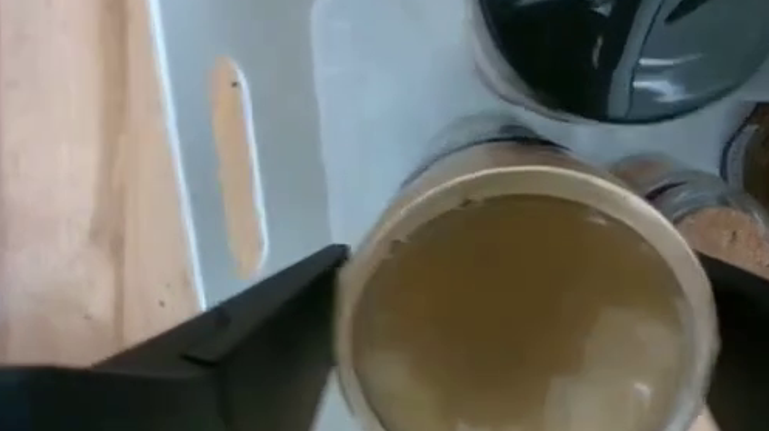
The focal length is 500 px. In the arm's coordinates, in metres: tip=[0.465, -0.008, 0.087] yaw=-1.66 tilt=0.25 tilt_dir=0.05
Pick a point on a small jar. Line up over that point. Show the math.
Small jar: at (723, 221)
Spot straight below the gripper: (500, 263)
Error right in the image ≈ 0.058 m
Error up in the image ≈ 0.006 m
Image right, in the arm's axes = (cos(yaw), sin(yaw)) = (cos(-1.66), sin(-1.66)) = (-0.089, -0.996)
Image up, in the arm's axes = (-sin(yaw), cos(yaw)) = (0.996, -0.089)
Move = error right × image right + error up × image up = 0.058 × (-0.089, -0.996) + 0.006 × (0.996, -0.089) = (0.001, -0.058) m
Target = tip + move = (0.465, -0.008) + (0.001, -0.058) = (0.466, -0.066) m
Distance to move = √(0.001² + (-0.058)²) = 0.058 m
Lined up before moving (within 0.02 m)? 0.058 ≥ 0.02, so no
